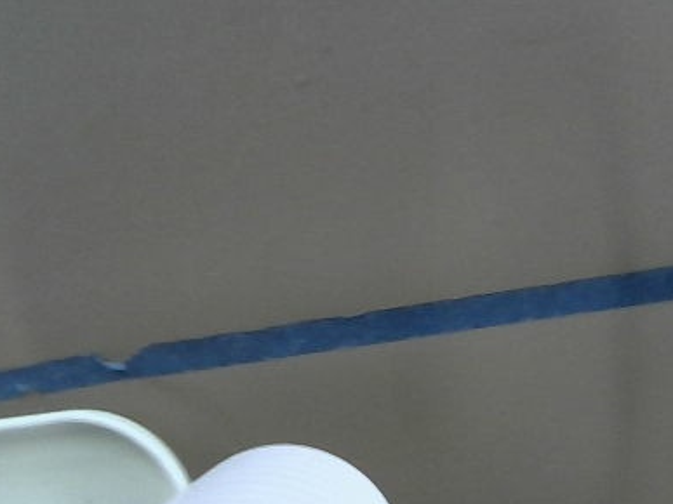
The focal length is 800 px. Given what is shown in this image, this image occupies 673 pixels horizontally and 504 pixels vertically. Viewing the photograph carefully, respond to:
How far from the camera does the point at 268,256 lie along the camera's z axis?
24.5 cm

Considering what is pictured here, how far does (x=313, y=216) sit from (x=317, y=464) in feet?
0.28

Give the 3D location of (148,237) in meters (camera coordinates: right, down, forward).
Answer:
(-0.058, -0.005, 0.248)

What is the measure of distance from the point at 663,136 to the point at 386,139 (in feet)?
0.26

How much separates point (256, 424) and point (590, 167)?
0.415ft

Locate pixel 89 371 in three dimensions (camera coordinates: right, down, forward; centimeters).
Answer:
(-7.7, 3.7, 25.3)

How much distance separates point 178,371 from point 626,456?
0.14 m

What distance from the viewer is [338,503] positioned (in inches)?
6.54

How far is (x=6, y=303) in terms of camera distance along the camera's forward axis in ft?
0.83

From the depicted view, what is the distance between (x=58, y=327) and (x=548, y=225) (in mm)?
154

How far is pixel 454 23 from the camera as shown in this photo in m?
0.23

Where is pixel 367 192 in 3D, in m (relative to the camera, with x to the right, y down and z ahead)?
(0.009, -0.018, 0.240)

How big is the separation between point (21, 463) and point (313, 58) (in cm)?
15.5

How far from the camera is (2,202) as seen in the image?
0.25 metres

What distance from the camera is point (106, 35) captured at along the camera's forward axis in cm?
24.5

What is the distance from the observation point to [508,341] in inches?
9.41

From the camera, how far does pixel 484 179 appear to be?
236 mm

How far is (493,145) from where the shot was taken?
0.773 feet
